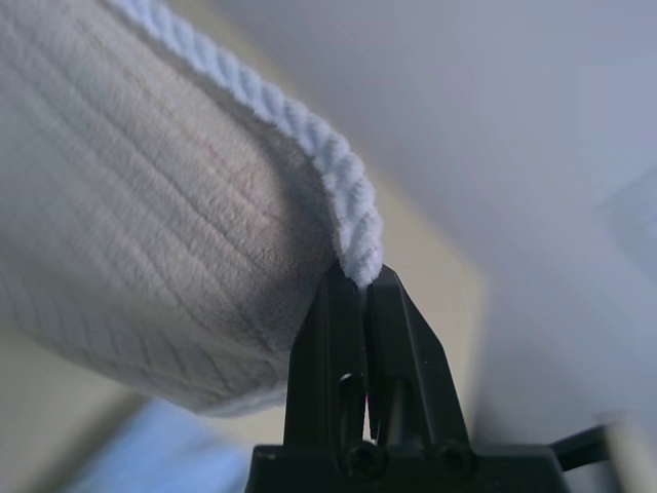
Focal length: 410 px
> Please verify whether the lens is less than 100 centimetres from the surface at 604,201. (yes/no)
Yes
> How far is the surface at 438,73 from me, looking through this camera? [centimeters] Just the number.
59.9
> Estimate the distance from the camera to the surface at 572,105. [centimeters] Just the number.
57.7
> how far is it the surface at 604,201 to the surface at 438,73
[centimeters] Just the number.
34.8
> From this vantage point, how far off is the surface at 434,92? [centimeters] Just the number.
62.0
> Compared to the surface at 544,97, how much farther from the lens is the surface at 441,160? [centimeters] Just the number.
10.8
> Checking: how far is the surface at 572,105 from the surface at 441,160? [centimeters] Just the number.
20.1
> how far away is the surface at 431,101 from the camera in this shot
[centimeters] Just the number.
63.0
